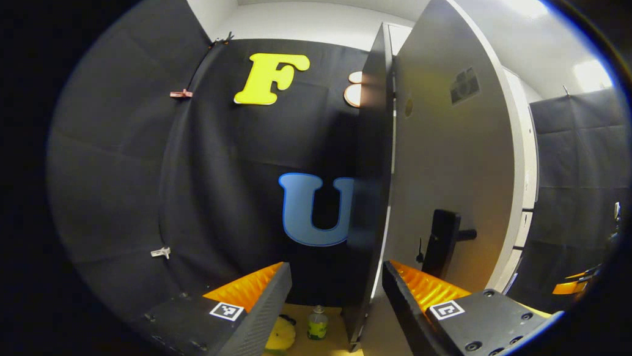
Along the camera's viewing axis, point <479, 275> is 9.5cm out.
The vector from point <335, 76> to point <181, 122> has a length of 67.4cm.
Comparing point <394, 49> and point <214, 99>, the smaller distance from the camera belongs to point <394, 49>.
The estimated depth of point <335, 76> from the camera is 71.6cm.
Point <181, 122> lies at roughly 61.6cm from the camera.
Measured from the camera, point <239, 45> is 69.6cm away.
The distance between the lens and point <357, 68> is 72.3cm.
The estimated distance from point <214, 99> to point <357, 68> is 63.3cm.
